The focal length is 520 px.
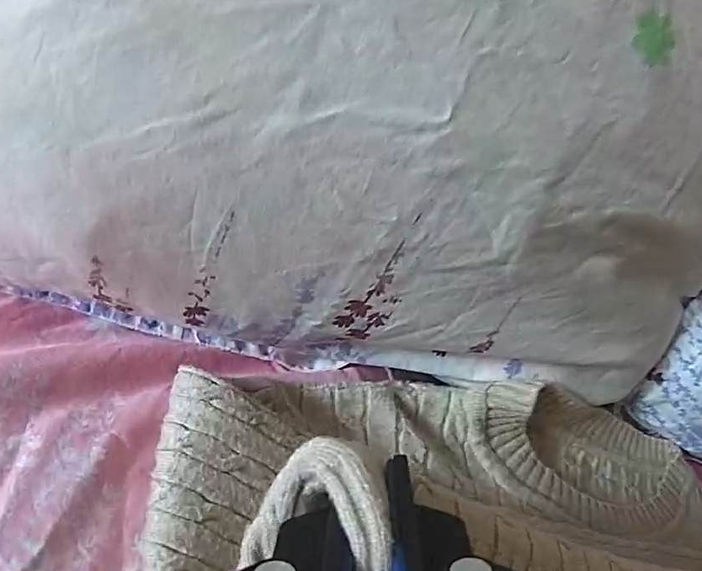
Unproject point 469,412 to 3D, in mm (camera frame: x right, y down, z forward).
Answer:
(56, 59, 234)

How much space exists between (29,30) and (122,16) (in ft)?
0.11

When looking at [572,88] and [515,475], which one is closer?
[572,88]

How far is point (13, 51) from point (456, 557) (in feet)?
0.59

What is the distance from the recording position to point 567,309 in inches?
8.24

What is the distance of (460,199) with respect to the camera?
165 mm

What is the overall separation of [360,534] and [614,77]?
15.7cm

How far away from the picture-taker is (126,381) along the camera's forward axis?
203 mm

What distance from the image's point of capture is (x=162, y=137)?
143 millimetres

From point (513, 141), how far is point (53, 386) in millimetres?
195

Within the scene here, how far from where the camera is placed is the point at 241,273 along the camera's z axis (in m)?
0.18

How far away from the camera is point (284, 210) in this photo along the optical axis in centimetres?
16.3

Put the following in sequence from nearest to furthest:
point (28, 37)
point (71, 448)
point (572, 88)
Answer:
point (28, 37), point (572, 88), point (71, 448)

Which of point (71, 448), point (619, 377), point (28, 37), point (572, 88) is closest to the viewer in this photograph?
point (28, 37)

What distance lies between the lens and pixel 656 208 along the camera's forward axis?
181 mm

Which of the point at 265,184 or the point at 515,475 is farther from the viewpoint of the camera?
the point at 515,475

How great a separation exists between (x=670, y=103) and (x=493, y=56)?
0.250 feet

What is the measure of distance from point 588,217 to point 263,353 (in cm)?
15.4

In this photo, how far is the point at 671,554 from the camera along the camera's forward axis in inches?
9.78

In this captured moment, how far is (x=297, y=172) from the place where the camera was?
0.508 ft

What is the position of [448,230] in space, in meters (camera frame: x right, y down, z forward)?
(0.033, -0.019, 0.172)

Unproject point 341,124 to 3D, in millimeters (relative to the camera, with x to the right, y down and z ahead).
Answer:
(-3, -48, 147)
